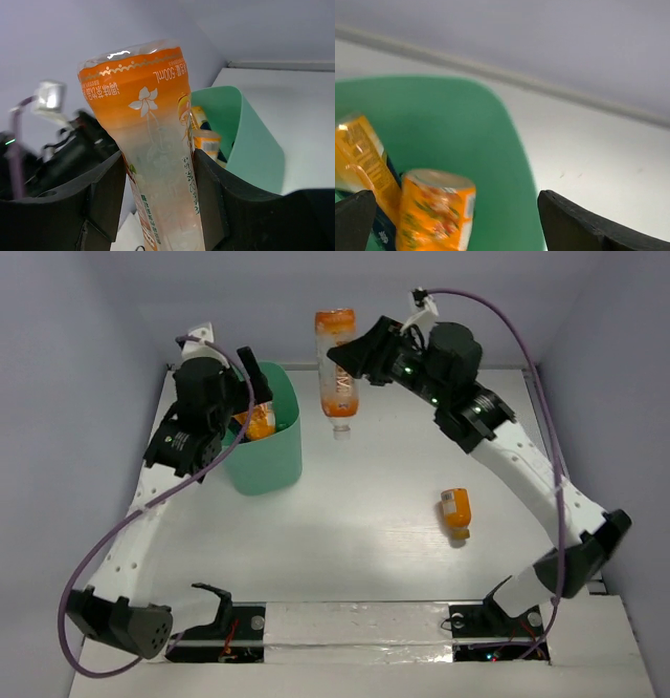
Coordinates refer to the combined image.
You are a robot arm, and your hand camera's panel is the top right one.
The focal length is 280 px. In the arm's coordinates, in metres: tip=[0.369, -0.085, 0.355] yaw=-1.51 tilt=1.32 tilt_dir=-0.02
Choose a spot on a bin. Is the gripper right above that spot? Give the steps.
Bin: pixel (515, 168)
Spot straight below the gripper: (425, 227)
Offset right in the image ≈ 0.087 m
Offset up in the image ≈ 0.066 m
Image right, in the arm's axes = (cos(yaw), sin(yaw)) = (cos(-1.51), sin(-1.51)) = (0.061, -0.998)
Image up, in the arm's axes = (-sin(yaw), cos(yaw)) = (0.998, 0.061)
Move = offset right × image right + offset up × image up = 0.087 × (0.061, -0.998) + 0.066 × (0.998, 0.061) = (0.071, -0.083) m
Goal = tip + move = (0.369, -0.085) + (0.071, -0.083) = (0.440, -0.168) m
Distance to move = √(0.071² + (-0.083)²) = 0.109 m
Lined up (within 0.02 m)? 0.109 ≥ 0.02, so no
